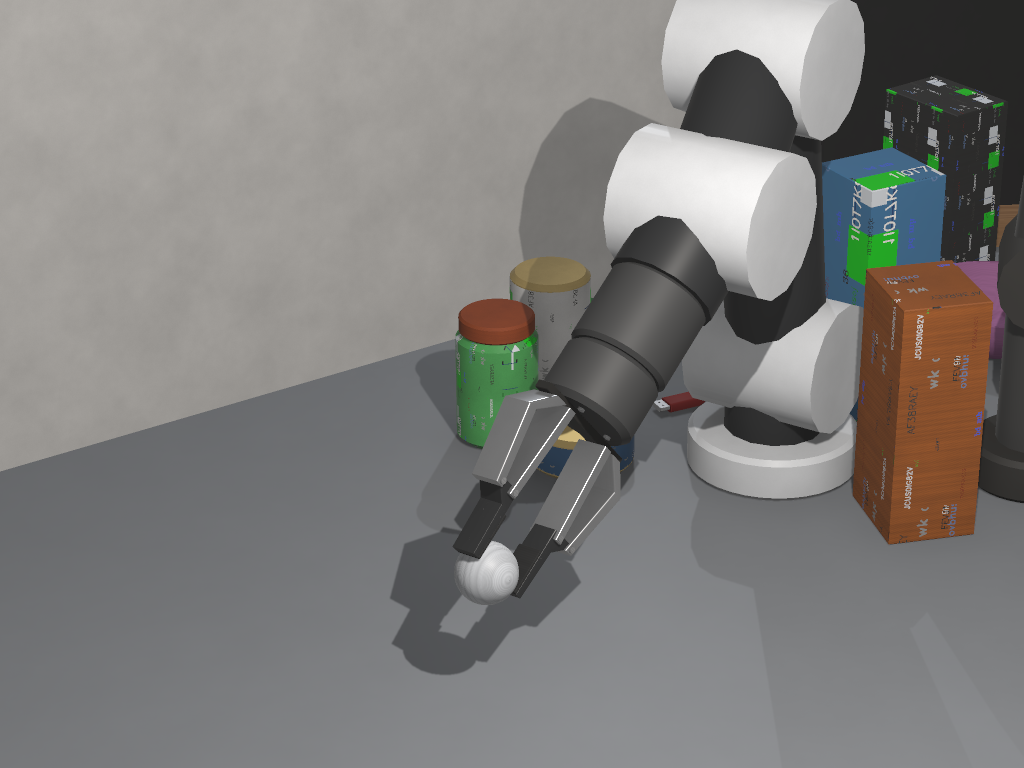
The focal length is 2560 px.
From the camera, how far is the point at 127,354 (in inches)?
95.90

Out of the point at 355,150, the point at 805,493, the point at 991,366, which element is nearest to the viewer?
the point at 805,493

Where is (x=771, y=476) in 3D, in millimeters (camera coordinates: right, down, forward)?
(200, 71, 1968)

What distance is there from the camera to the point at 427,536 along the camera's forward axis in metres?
1.933

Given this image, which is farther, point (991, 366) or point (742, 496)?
point (991, 366)

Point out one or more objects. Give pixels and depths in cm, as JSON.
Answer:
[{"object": "box", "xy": [921, 400], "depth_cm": 186.8}, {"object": "jar", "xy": [492, 362], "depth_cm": 201.7}]

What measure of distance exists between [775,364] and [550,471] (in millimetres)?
202

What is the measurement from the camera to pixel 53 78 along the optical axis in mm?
2284

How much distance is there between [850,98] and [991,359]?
42.5cm

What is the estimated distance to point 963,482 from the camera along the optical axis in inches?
75.12

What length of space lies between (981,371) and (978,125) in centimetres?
46.3

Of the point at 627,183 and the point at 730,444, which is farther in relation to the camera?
the point at 730,444

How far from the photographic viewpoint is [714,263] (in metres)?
1.728

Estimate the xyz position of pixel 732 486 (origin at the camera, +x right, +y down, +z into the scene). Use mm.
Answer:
(171, 79, 1983)

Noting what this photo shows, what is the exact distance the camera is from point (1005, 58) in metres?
3.907

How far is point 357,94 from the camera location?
8.132 ft

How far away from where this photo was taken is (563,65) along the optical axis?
2611 millimetres

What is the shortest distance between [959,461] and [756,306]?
19.0 centimetres
